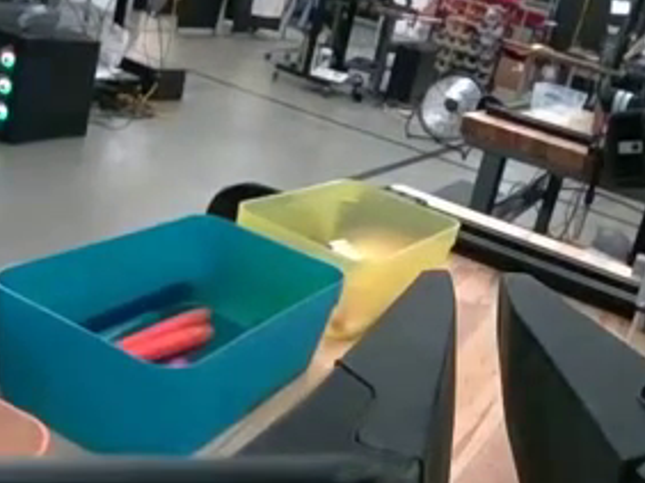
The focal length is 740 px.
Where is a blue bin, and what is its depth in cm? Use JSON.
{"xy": [129, 406], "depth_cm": 35.3}
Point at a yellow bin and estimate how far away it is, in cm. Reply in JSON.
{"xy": [341, 220], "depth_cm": 72.6}
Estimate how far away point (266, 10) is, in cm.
541.9
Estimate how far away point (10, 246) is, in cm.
236.5
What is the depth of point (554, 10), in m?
4.592
